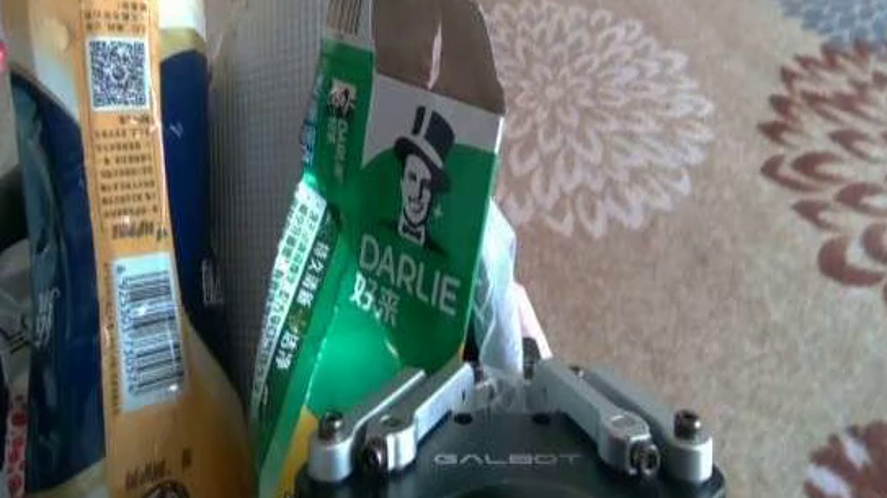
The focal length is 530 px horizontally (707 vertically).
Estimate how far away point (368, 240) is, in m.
0.16
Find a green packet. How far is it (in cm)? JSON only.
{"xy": [371, 284], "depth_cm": 16.0}
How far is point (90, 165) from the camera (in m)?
0.16
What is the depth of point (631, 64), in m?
0.82
